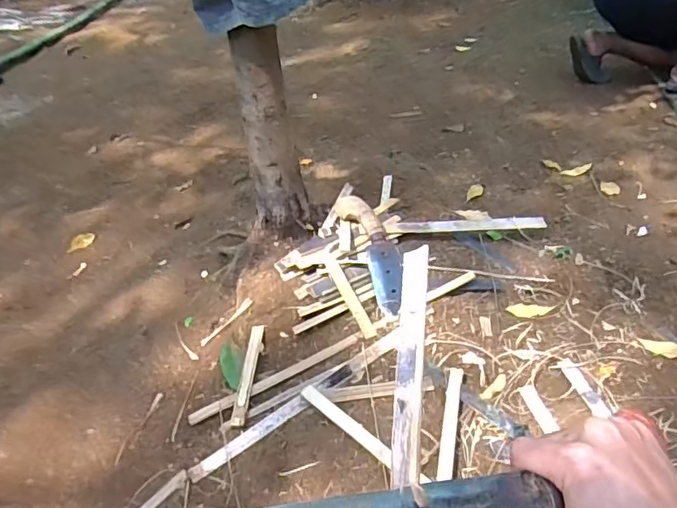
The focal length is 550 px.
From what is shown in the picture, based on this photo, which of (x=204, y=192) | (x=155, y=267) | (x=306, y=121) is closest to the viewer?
(x=155, y=267)

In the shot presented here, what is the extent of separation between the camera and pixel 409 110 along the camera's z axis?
7.985 ft

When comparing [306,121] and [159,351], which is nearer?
[159,351]

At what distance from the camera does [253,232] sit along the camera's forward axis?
1.354 metres

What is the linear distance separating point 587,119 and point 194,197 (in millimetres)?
1508

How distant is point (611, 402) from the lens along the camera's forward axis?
0.959 metres

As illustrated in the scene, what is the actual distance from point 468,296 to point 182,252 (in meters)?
0.818

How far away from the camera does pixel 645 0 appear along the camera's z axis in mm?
2064

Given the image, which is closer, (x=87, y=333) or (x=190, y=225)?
(x=87, y=333)

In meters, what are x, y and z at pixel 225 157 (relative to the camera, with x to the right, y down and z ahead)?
(-0.466, -0.402, 2.321)

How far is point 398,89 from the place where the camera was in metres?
2.708

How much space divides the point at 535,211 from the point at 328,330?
0.750 meters

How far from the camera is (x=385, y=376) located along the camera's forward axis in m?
1.045

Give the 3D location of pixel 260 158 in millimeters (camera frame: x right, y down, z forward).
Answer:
(-173, -213, 1243)

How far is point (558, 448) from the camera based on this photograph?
1.037 feet

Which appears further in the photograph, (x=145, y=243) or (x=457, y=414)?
(x=145, y=243)

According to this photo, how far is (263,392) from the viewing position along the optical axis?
3.562 feet

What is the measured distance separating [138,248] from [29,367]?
0.473 m

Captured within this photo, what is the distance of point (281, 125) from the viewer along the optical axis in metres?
1.229

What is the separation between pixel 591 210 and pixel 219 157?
150.4 cm

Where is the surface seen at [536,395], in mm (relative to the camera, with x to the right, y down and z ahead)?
(369, 263, 996)

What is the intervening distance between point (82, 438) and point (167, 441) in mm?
192

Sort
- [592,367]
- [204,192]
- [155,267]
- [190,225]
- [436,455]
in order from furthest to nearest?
[204,192]
[190,225]
[155,267]
[592,367]
[436,455]
